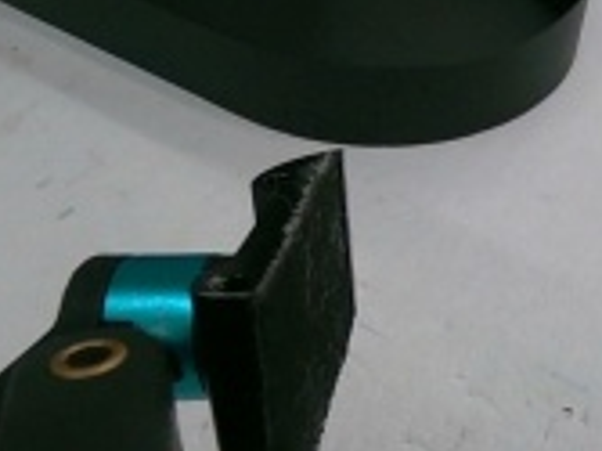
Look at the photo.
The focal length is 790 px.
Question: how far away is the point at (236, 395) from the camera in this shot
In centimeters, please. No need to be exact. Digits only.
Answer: 8

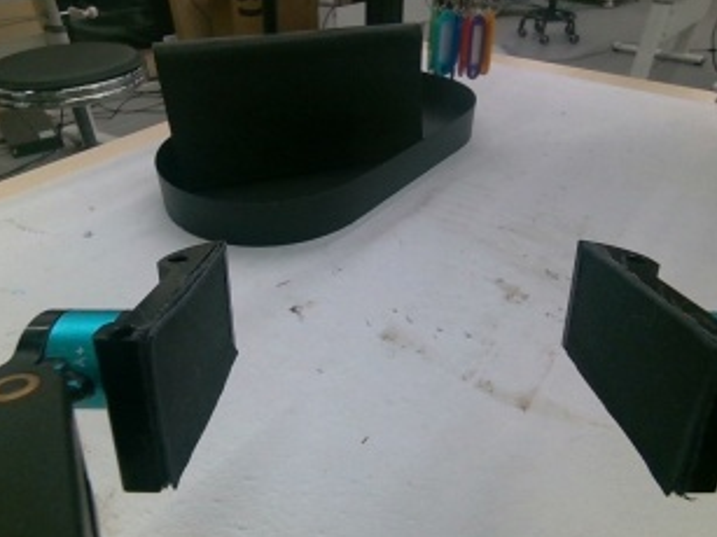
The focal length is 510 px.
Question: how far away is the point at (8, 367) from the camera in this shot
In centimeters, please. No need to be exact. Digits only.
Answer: 7

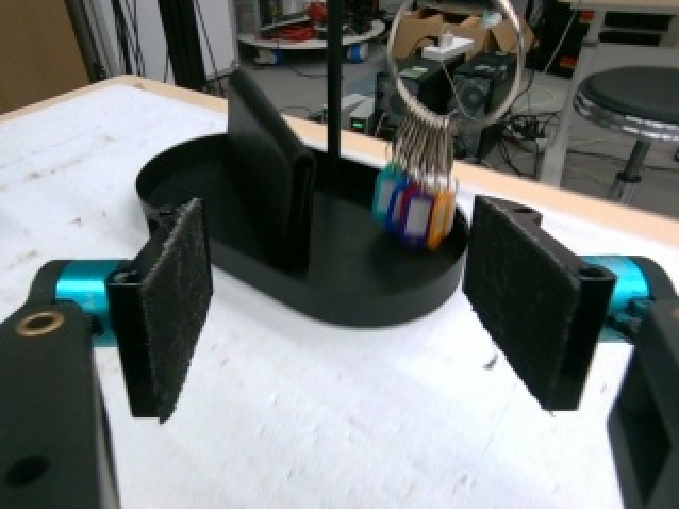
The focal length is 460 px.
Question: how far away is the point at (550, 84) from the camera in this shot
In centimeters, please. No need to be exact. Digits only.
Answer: 252

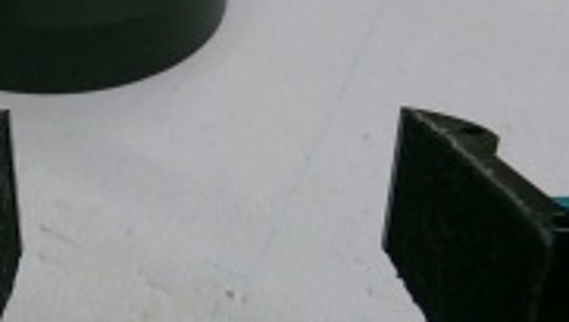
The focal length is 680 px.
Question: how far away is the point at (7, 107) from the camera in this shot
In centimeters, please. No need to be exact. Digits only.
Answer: 24

